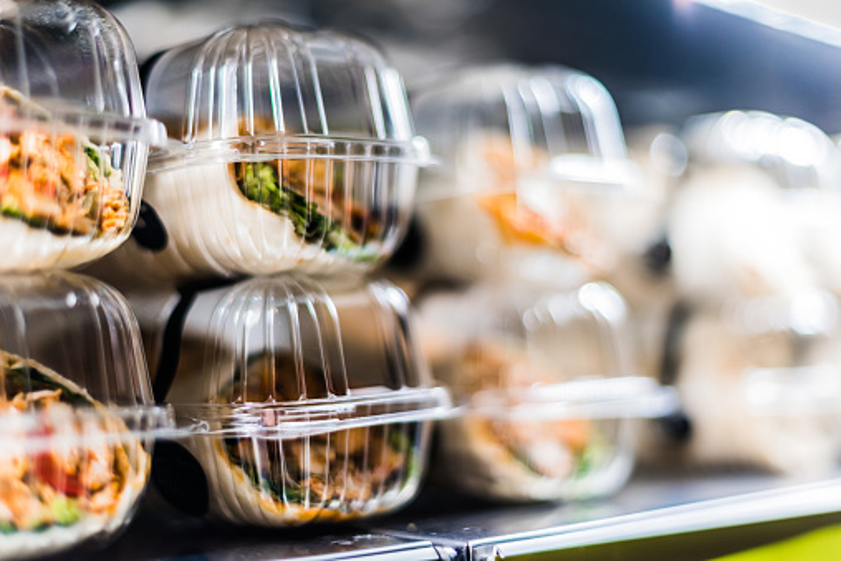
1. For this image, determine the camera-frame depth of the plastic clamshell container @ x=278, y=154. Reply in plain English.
The plastic clamshell container @ x=278, y=154 appears at a camera distance of 52.1 cm.
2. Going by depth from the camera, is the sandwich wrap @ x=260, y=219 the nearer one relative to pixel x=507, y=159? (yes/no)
Yes.
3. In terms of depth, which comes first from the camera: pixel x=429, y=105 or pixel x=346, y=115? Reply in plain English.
Of pixel x=429, y=105 and pixel x=346, y=115, nearest the camera position is pixel x=346, y=115.
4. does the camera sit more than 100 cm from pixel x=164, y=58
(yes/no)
No.
